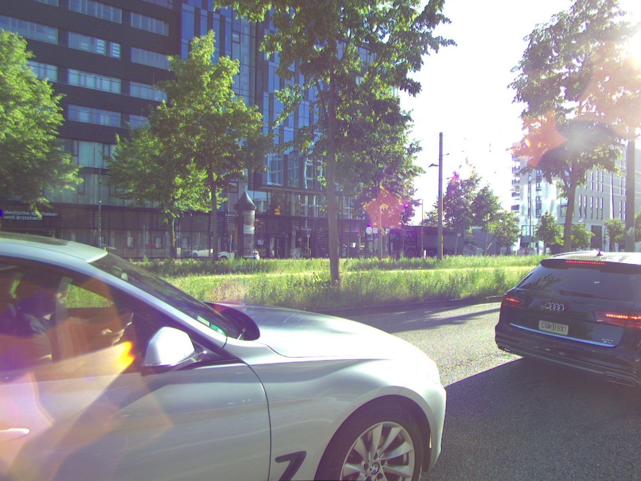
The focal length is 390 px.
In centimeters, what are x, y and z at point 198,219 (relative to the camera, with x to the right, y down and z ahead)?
(-1345, -222, 4391)

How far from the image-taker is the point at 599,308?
379 centimetres

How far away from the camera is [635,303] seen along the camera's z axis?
144 inches

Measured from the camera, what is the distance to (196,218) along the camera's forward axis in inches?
1721

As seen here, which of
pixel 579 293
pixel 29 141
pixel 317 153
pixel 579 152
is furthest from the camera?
pixel 29 141

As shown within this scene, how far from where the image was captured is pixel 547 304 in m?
4.12

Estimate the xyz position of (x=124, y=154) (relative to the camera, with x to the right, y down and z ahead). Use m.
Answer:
(-13.10, -5.52, 26.69)

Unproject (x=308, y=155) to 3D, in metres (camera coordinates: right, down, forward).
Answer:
(-0.27, -1.79, 8.69)

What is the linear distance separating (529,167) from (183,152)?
1495 cm

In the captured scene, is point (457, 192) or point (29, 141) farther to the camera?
point (457, 192)

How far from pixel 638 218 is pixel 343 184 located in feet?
227

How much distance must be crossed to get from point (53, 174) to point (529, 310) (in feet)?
104

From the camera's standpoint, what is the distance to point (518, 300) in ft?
15.0

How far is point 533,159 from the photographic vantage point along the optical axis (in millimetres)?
14081

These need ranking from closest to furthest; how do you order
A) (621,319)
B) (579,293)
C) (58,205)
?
1. (621,319)
2. (579,293)
3. (58,205)

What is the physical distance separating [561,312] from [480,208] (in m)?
25.9

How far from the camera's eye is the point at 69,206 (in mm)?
37623

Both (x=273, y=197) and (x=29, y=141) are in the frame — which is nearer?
(x=29, y=141)

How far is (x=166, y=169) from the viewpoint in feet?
58.0

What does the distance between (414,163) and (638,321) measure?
20749 millimetres

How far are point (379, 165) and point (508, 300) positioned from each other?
61.0 ft

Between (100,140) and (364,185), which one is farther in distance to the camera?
(100,140)

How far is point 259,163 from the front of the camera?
67.6 ft
